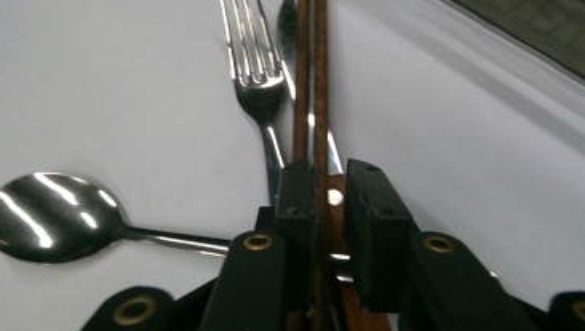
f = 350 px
Between pixel column 242, row 320 and pixel column 47, row 90, the more distant from the lens is pixel column 47, row 90.
Between pixel column 507, row 242 and pixel column 457, row 309, the more distant from the lens is pixel column 507, row 242.
From the lens, pixel column 547, row 159 is about 5.2 in away.
